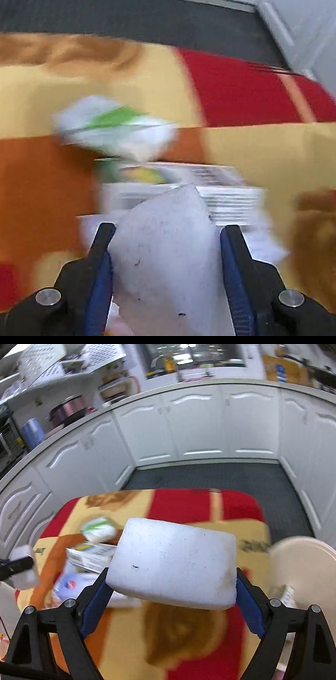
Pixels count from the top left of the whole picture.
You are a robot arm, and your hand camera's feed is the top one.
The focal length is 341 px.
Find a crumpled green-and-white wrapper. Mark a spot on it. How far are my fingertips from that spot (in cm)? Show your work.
Where the fingertips would meet: pixel (168, 242), depth ≈ 13.1 cm
Crumpled green-and-white wrapper: pixel (118, 130), depth ≈ 23.9 cm
Ahead = object depth - fingertip depth = 23.9 - 13.1 = 10.8 cm
Right of the fingertips ≈ -3.5 cm
Down from the fingertips ≈ -5.1 cm
Straight-line distance = sqrt(ahead^2 + right^2 + down^2) = sqrt(10.8^2 + (-3.5)^2 + (-5.1)^2) = 12.4 cm
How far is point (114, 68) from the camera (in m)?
0.319
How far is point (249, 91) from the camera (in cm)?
35.2
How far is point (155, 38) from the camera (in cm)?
120.8
